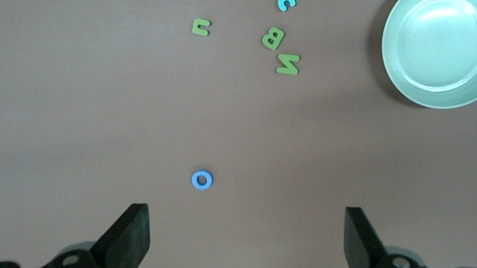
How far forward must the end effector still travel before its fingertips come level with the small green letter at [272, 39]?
Approximately 353 mm.
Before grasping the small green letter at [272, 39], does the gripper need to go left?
Nope.
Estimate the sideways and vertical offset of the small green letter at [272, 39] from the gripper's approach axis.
Right by 15 mm, then up by 119 mm.
